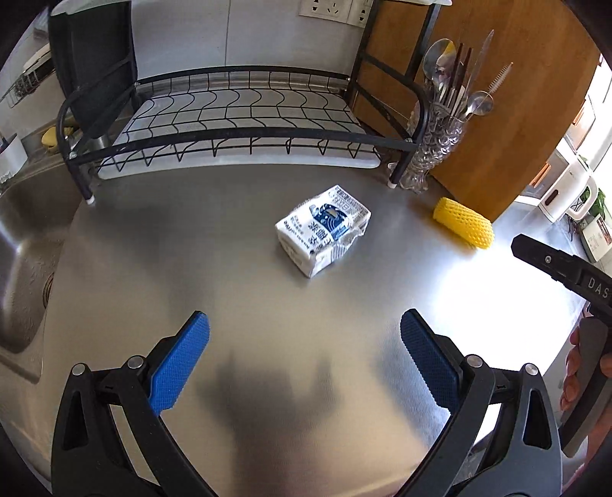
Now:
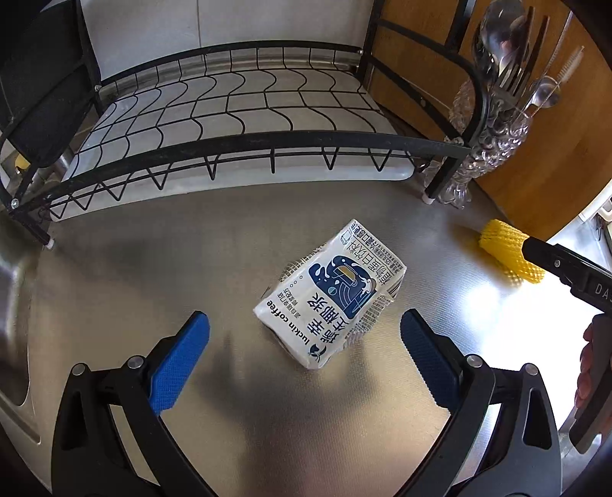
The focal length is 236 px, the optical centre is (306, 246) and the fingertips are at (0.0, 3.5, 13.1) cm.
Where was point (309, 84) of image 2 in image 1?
[308, 103]
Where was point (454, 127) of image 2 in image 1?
[408, 132]
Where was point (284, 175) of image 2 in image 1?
[289, 158]
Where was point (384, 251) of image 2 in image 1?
[356, 203]
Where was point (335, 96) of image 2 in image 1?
[327, 112]
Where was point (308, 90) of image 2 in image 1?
[308, 107]
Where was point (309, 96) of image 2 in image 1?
[308, 111]
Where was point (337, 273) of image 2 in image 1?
[326, 212]
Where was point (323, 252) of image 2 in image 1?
[317, 200]
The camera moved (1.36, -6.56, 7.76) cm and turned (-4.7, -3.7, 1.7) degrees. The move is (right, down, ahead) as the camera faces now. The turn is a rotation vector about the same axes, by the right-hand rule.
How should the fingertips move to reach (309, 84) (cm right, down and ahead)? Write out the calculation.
Same point in image 1: (308, 103)
Lens distortion: significant, but it mostly cancels in the depth
Corrected for the turn = (308, 103) rotated by (4.7, 3.7, -1.7) degrees = (319, 75)
Parallax in x = 319 - 309 = 10 px
Pixels from centre = 319 - 306 = 13 px
Depth = (focal length * move right - pixels from centre * move ahead) / parallax = (236 * 1.36 - 13 * 7.76) / 10 = (320.96 - 100.88) / 10 = 220.08 / 10 = 22.0 cm
Right of the camera ≈ 0.4 cm
Down from the camera ≈ -18.2 cm
From the fingertips = (right, down, depth) - fingertips = (0.4, -18.2, 22.0) - (0.0, 3.5, 13.1) = (0.4, -21.7, 8.9) cm
If I closed now, would that point be between the fingertips? no
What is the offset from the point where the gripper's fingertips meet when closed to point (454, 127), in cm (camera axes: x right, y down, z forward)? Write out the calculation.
Same point in image 1: (408, 132)
Lens distortion: significant, but it mostly cancels in the depth
Corrected for the turn = (408, 132) rotated by (4.7, 3.7, -1.7) degrees = (428, 99)
Parallax in y = 99 - 127 = -28 px
Pixels from centre = 99 - 246 = -147 px
Depth = (focal length * move down - pixels from centre * move ahead) / parallax = (236 * (-6.56) - (-147) * 7.76) / (-28) = (-1548.16 - (-1140.72)) / (-28) = -407.44 / (-28) = 14.6 cm
Right of the camera ≈ 12.2 cm
Down from the camera ≈ -9.7 cm
From the fingertips = (right, down, depth) - fingertips = (12.2, -9.7, 14.6) - (0.0, 3.5, 13.1) = (12.2, -13.2, 1.5) cm
If I closed now, would that point be between the fingertips? no
